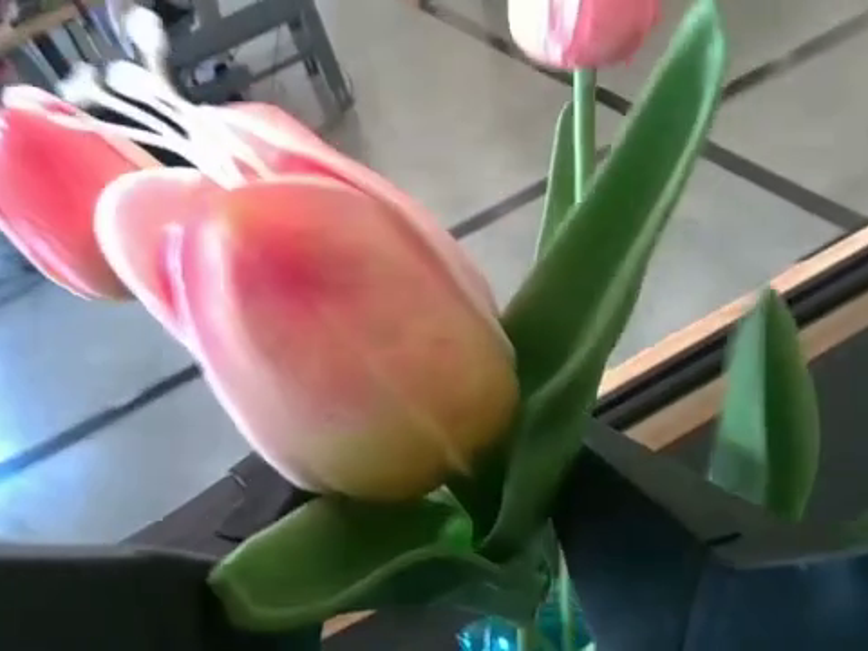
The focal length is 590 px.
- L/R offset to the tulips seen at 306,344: 0.8 in to the left
